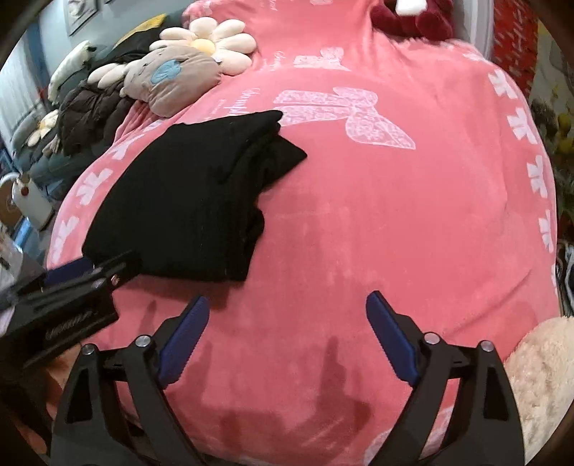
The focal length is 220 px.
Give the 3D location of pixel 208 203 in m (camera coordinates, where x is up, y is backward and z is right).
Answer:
(0.022, -0.162, -0.060)

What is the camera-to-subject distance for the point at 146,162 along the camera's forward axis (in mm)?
206

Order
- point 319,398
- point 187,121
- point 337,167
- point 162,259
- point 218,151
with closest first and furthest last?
1. point 319,398
2. point 162,259
3. point 218,151
4. point 337,167
5. point 187,121

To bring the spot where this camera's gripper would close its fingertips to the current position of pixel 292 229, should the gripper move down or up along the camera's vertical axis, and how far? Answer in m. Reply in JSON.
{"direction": "up", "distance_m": 0.039}

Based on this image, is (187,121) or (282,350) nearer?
(282,350)

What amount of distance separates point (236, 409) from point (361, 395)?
96 millimetres

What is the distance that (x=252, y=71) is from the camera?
71.8 centimetres

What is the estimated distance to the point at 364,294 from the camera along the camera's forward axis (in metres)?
0.163

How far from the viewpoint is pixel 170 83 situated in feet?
1.637

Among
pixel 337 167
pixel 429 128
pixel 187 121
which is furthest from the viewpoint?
pixel 187 121

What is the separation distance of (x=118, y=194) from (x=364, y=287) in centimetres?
26.4

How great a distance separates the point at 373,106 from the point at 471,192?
0.243m

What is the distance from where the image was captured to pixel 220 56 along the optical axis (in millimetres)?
708

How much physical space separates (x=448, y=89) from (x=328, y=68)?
1.460ft

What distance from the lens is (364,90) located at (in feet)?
1.371

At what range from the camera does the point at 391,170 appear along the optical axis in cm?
23.1

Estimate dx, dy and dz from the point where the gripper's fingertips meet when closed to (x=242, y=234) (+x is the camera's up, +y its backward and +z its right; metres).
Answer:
(0.035, -0.033, -0.034)

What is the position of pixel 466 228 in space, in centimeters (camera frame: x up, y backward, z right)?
(0.4, -18.5, 20.2)

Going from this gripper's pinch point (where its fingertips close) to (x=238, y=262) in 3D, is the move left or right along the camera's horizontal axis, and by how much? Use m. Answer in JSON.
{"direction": "left", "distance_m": 0.035}

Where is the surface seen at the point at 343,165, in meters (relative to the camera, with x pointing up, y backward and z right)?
(0.077, -0.237, 0.065)

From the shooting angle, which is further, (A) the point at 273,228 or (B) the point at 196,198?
(A) the point at 273,228

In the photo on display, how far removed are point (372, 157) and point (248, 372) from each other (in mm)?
260

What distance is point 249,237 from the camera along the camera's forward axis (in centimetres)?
18.5

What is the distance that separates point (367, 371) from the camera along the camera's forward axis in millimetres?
134

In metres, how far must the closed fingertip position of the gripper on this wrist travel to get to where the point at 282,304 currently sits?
0.042

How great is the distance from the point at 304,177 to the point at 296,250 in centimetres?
8.5

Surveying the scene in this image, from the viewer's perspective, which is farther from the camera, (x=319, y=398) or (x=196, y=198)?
(x=196, y=198)
